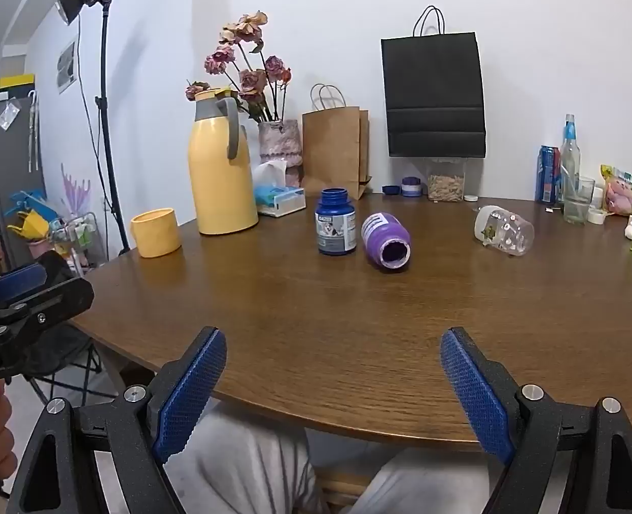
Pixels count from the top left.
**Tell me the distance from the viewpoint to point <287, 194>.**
approx. 72.6 centimeters

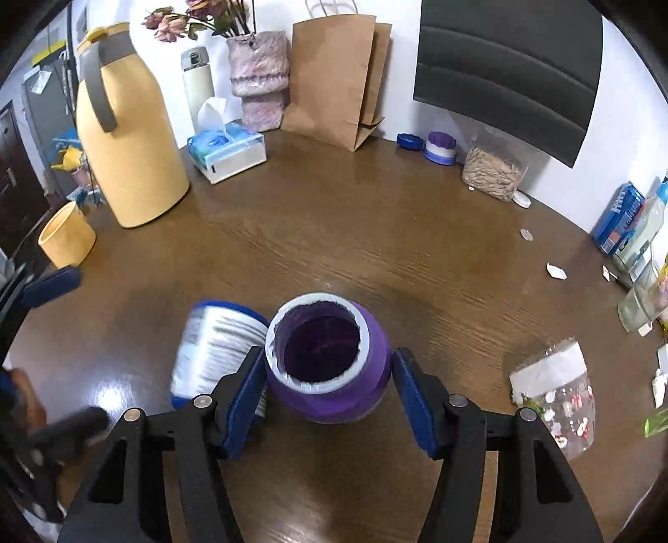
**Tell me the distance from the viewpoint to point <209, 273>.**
approx. 24.4 centimeters

